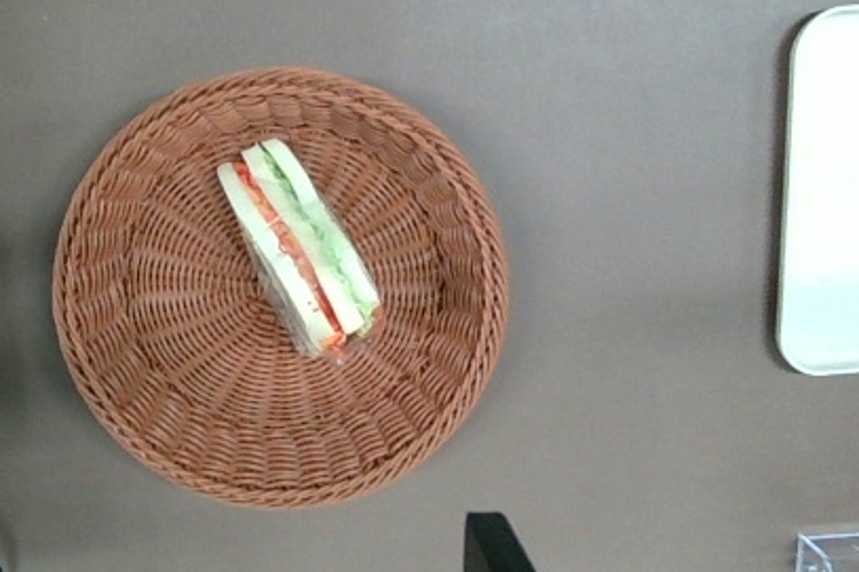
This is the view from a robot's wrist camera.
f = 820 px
Operator: How far away does the round reddish-brown wicker basket sit from the point where this was shot? Round it. Use a full sentence.
Robot: Relative to the camera, the round reddish-brown wicker basket sits at a depth of 56 cm.
Operator: How wide does the round reddish-brown wicker basket measure? Round it. Use a full sentence.
Robot: The real-world width of the round reddish-brown wicker basket is close to 29 cm.
